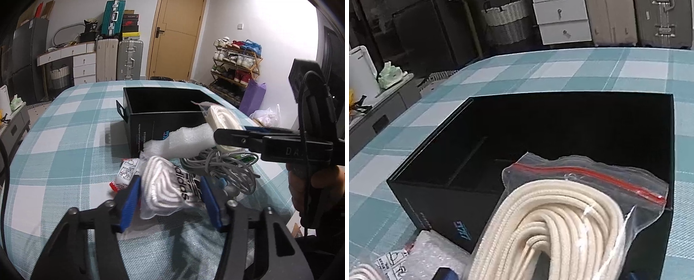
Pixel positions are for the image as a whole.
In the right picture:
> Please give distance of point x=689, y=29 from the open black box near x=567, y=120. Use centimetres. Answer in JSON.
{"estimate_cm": 175.2}
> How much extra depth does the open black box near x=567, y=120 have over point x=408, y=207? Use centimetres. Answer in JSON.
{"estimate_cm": 4.6}
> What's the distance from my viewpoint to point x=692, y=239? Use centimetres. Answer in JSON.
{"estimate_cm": 17.3}
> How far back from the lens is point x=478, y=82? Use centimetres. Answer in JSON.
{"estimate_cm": 54.7}
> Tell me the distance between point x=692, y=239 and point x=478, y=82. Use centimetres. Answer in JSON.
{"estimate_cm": 45.6}
